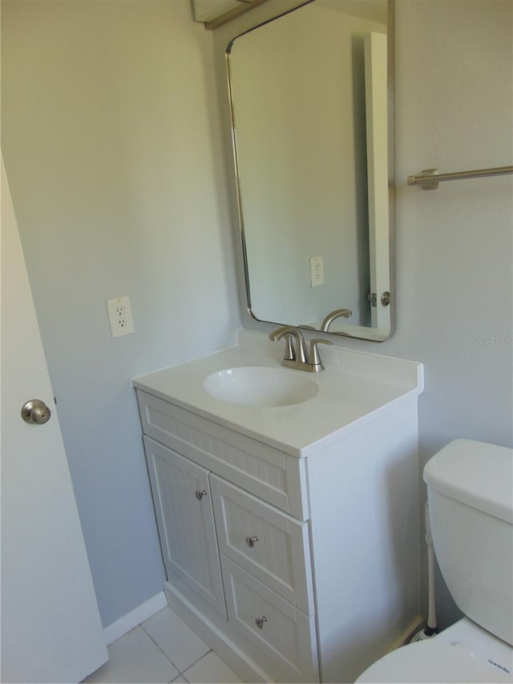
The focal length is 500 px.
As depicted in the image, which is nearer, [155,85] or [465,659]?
[465,659]

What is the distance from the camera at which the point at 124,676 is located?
1584 mm

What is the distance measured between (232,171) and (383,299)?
2.44 ft

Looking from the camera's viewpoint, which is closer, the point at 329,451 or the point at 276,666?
the point at 329,451

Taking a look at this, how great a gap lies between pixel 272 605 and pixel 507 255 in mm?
1067

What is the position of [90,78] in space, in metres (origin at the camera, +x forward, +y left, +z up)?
(1.41, 0.47, 0.74)

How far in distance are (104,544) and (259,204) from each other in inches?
49.5

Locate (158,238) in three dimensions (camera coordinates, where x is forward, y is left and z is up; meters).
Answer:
(1.63, 0.32, 0.34)

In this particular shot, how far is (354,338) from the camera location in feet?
4.93

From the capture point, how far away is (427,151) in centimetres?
121

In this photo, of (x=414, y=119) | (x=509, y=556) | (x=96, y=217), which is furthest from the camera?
(x=96, y=217)

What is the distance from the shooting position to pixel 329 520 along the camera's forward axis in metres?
1.21

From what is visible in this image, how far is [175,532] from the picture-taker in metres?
1.70

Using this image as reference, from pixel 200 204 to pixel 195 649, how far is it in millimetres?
1501

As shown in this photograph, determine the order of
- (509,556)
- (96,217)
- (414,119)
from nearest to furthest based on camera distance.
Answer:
(509,556) → (414,119) → (96,217)

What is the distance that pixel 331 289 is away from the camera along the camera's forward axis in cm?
156

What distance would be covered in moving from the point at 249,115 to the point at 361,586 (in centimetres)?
148

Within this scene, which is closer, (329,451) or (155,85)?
(329,451)

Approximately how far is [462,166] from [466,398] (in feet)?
1.88

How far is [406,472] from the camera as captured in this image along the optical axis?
1416mm

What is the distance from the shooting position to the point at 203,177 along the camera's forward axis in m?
1.70

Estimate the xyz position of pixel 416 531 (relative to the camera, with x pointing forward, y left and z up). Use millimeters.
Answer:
(1496, -481, -568)

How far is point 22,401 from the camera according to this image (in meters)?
1.26
